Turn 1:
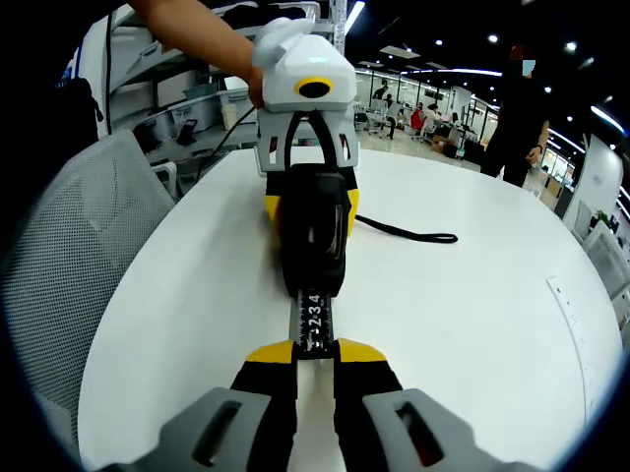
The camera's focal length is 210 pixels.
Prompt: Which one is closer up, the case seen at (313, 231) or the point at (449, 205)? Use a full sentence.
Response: Of the case seen at (313, 231) and the point at (449, 205), the camera is closer to the case seen at (313, 231).

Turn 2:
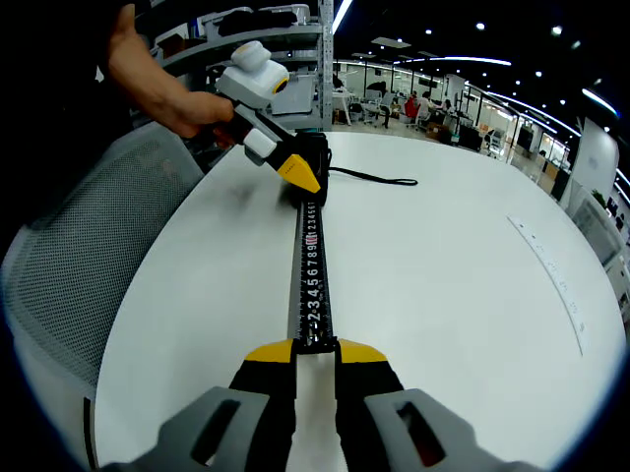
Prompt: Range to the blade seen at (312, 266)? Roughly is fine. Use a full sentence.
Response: The blade seen at (312, 266) sits 167 mm from the camera.

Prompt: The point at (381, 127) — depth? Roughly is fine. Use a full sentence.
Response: The point at (381, 127) sits 3833 mm from the camera.

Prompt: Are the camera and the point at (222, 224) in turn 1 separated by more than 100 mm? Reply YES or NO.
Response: YES

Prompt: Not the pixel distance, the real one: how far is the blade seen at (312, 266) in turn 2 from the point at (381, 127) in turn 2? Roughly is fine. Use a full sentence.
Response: Measured in 3D, the distance from the blade seen at (312, 266) in turn 2 to the point at (381, 127) in turn 2 is 4650 mm.

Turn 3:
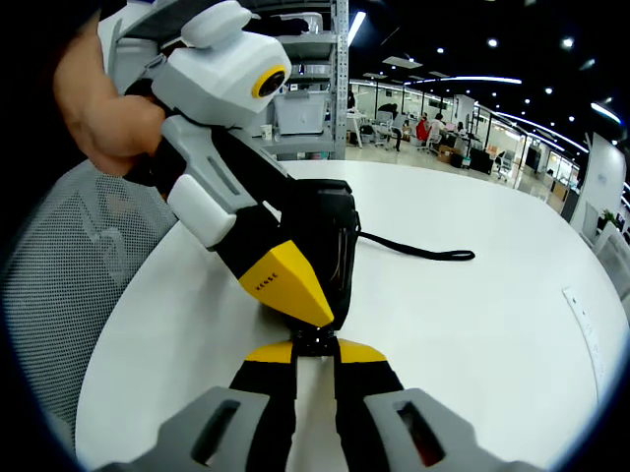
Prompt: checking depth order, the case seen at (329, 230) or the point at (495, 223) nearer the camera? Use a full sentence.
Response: When the case seen at (329, 230) and the point at (495, 223) are compared by distance to the camera, the closer is the case seen at (329, 230).

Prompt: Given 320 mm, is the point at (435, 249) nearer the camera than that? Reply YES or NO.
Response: YES

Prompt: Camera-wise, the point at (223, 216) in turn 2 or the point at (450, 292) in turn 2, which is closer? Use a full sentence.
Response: Depth-wise, of the point at (223, 216) in turn 2 and the point at (450, 292) in turn 2, the nearer is the point at (450, 292) in turn 2.

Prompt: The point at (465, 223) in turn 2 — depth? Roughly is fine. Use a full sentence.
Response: The point at (465, 223) in turn 2 is at a depth of 246 mm.

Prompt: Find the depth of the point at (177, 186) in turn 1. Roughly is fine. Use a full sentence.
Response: The photo places the point at (177, 186) in turn 1 at a depth of 1146 mm.

